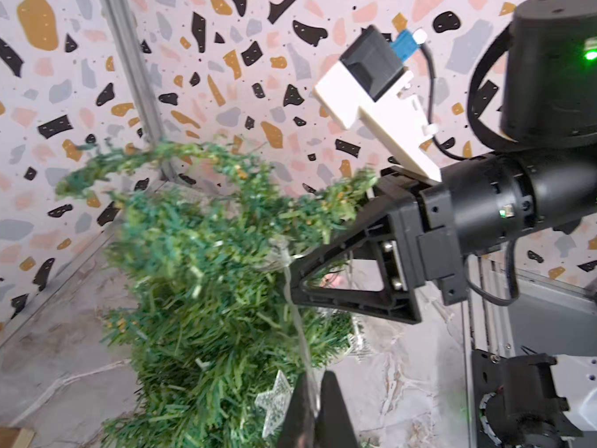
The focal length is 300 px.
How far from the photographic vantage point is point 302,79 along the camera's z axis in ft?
1.738

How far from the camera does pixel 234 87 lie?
58.7 centimetres

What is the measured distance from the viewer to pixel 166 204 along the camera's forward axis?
12.7cm

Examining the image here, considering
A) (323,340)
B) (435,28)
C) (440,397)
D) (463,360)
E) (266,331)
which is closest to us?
(266,331)

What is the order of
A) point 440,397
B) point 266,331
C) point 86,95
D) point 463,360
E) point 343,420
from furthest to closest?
point 86,95
point 463,360
point 440,397
point 266,331
point 343,420

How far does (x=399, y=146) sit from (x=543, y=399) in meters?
0.369

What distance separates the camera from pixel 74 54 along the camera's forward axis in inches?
19.85

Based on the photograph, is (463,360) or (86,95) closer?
(463,360)

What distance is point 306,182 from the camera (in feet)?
2.200

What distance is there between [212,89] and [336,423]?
0.637m

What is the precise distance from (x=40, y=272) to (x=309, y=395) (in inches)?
25.91

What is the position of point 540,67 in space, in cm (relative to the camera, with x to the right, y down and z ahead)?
(11.7, -7.0, 13.2)

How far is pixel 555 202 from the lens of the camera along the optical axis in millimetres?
151

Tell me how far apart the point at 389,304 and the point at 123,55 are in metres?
0.662

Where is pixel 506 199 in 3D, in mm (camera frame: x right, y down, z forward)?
(115, -13, 154)

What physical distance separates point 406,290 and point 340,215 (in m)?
0.056

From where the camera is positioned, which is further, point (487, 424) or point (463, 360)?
point (463, 360)

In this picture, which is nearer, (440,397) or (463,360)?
(440,397)

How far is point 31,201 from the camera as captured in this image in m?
0.510

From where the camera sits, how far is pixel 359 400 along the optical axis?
45.2 cm

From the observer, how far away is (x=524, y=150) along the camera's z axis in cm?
16.2

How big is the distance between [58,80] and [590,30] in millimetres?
641

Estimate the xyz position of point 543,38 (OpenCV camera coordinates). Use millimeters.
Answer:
(113, -80, 126)
